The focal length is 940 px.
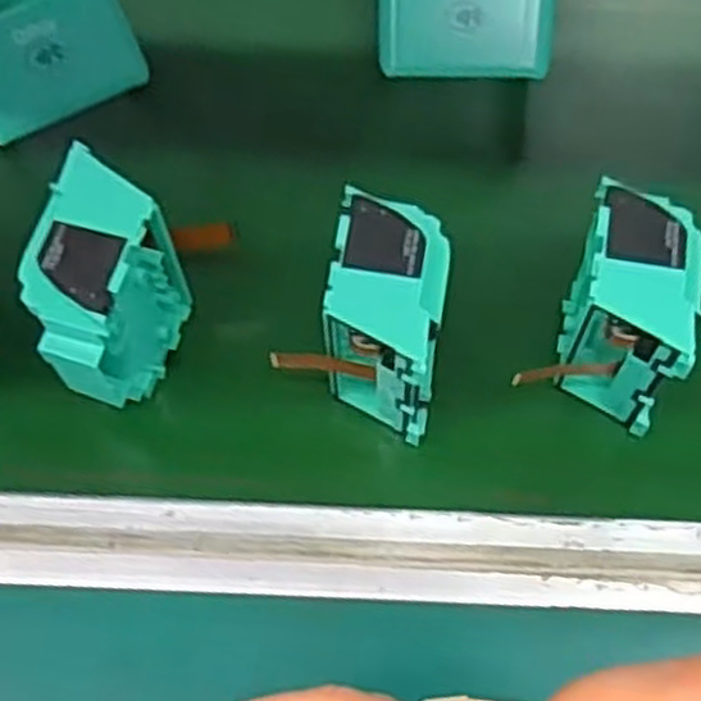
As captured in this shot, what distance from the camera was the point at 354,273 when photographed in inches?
13.74

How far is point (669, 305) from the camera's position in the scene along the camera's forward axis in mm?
340

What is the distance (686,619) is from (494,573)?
79mm

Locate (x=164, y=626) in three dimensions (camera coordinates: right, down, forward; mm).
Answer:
(-72, 107, 357)

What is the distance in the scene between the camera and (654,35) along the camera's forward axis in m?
0.500

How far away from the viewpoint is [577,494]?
411 mm

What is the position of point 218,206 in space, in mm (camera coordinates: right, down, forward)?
(-59, -63, 448)

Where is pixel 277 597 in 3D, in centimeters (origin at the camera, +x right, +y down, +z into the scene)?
(-2.8, 9.7, 36.0)

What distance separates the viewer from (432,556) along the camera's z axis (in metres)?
0.369

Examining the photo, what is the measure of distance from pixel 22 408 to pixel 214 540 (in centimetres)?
10.7

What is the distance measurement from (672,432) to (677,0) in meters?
0.238

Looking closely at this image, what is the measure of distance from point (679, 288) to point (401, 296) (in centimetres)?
10.0

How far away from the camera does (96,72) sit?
17.71 inches

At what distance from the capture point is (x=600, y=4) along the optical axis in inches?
19.81

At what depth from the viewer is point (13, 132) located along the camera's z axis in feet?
1.462

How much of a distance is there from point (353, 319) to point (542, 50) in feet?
0.618

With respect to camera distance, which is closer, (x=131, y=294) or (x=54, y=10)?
(x=131, y=294)

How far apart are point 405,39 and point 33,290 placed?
20.8 centimetres

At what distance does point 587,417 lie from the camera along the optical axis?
0.408 m
